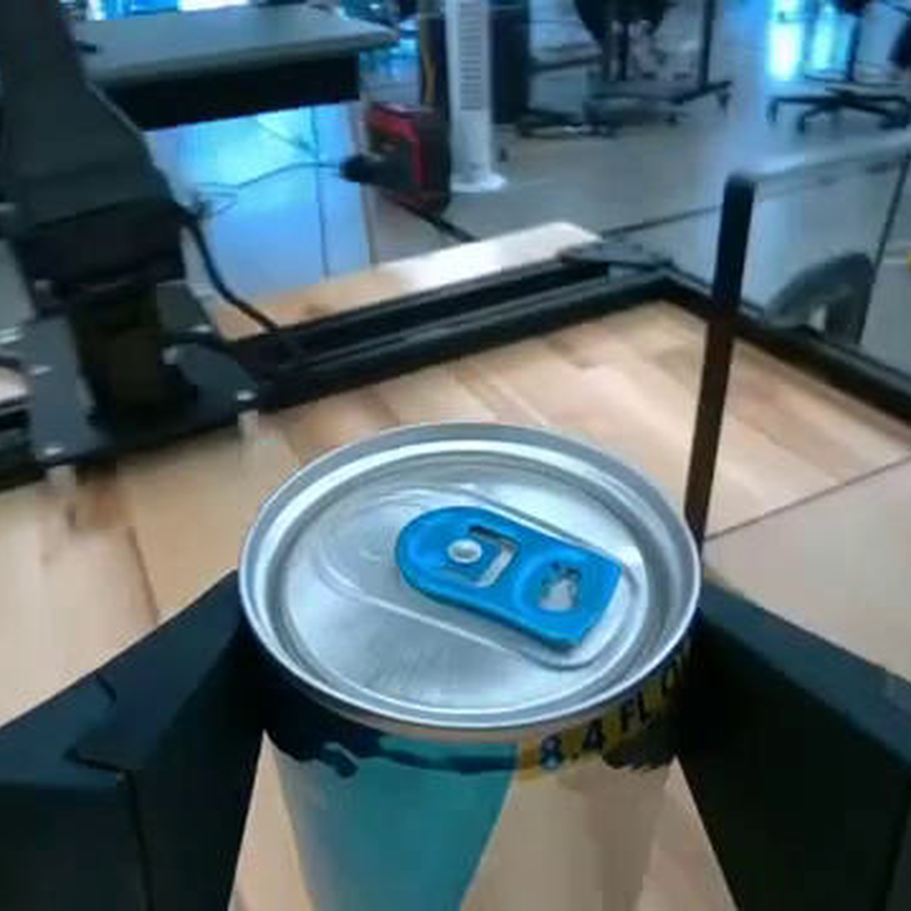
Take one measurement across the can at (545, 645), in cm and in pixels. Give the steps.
True size ≈ 4.6 cm
Edges: (272, 701), (693, 615)
Apparent size = √((693 − 272)² + (701 − 615)²) = 430 px
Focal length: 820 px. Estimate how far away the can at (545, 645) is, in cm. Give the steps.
Depth = focal length × true size / apparent size = 820 × 4.6 / 430 = 8.8 cm
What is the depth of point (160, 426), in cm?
45.6
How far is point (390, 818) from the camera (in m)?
0.086
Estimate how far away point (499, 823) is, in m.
0.084
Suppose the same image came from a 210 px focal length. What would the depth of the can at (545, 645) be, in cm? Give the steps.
Depth = focal length × true size / apparent size = 210 × 4.6 / 430 = 2.2 cm
